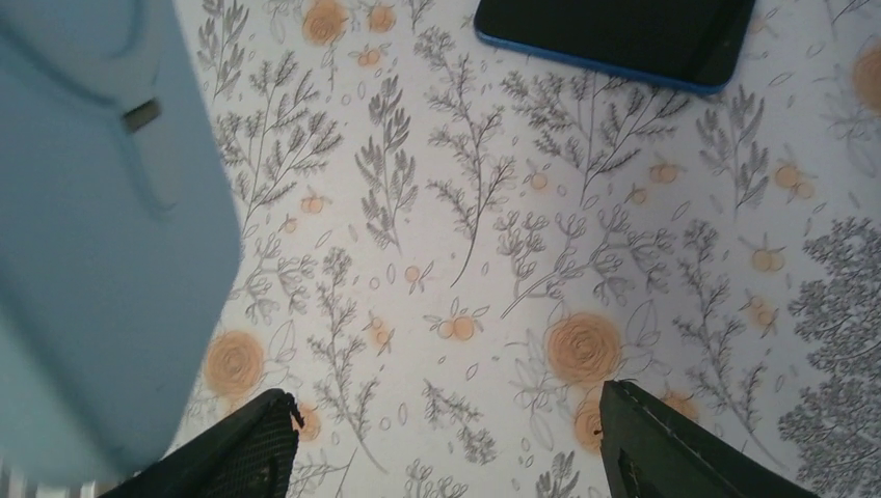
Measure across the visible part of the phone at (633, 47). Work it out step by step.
True span ≈ 13.0 cm
Edges: (500, 47), (741, 47)
Span in pixels = 741 - 500 = 241 px
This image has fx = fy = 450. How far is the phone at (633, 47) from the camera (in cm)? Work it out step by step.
Depth = focal length * true span / span in pixels = 450 * 13.0 / 241 = 24.3 cm
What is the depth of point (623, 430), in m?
0.086
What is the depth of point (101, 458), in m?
0.052
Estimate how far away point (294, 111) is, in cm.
28.2
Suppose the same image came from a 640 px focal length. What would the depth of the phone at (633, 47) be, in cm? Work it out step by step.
Depth = focal length * true span / span in pixels = 640 * 13.0 / 241 = 34.5 cm
